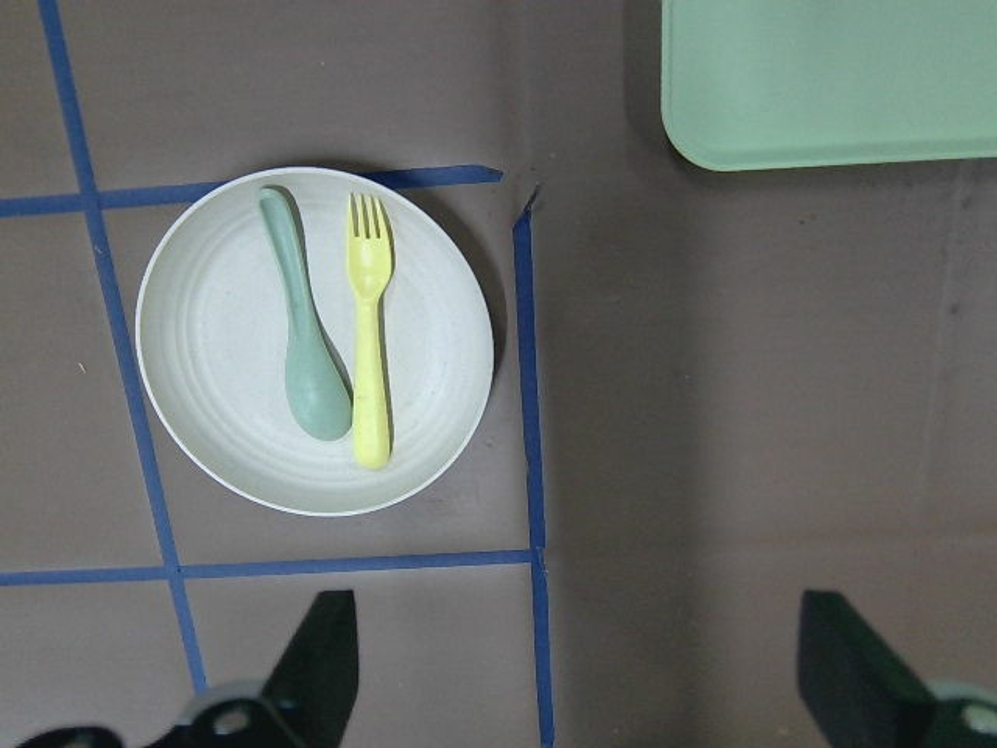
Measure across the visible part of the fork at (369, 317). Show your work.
Physical size ~ 16.1 cm
Opposite edges: (369, 195), (369, 468)
Apparent size = 468 - 195 = 273 px
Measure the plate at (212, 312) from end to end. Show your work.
Physical size ~ 20.0 cm
Opposite edges: (137, 342), (491, 342)
Apparent size = 491 - 137 = 354 px
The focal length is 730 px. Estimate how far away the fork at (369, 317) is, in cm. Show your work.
Depth = focal length * physical size / apparent size = 730 * 16.1 / 273 = 43.1 cm
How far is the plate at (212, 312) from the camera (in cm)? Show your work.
Depth = focal length * physical size / apparent size = 730 * 20.0 / 354 = 41.2 cm
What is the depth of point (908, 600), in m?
0.48
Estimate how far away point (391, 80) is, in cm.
39.2
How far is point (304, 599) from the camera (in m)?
0.49
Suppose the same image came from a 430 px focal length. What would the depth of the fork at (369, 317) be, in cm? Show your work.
Depth = focal length * physical size / apparent size = 430 * 16.1 / 273 = 25.4 cm
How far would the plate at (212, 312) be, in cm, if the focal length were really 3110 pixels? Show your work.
Depth = focal length * physical size / apparent size = 3110 * 20.0 / 354 = 175.7 cm
